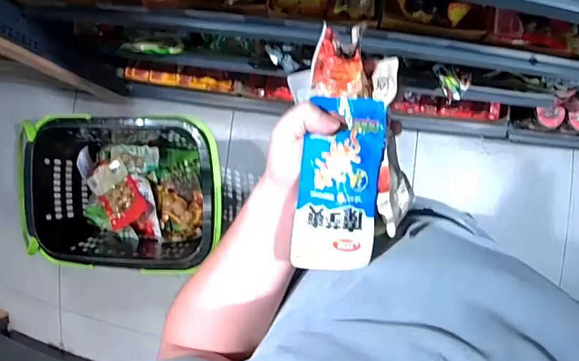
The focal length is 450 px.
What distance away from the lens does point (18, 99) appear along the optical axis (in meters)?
1.306

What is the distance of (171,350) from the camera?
1.372 ft

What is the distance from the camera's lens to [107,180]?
1194mm

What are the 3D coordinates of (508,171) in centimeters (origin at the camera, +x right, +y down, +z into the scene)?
(71.5, -1.2, 134.5)

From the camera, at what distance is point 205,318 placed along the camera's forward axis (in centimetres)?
41.5

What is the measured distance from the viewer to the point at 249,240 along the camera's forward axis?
42.0cm

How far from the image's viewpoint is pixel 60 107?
4.607 feet

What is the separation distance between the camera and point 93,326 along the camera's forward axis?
1405 mm

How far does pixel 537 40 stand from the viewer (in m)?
0.578

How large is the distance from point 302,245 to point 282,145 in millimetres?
89

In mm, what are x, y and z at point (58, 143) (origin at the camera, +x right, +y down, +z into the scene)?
(-613, -69, 1061)

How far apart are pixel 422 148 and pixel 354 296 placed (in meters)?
1.044

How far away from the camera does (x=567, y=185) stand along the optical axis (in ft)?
4.260

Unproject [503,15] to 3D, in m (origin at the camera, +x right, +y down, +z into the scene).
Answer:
(0.325, -0.246, 0.585)
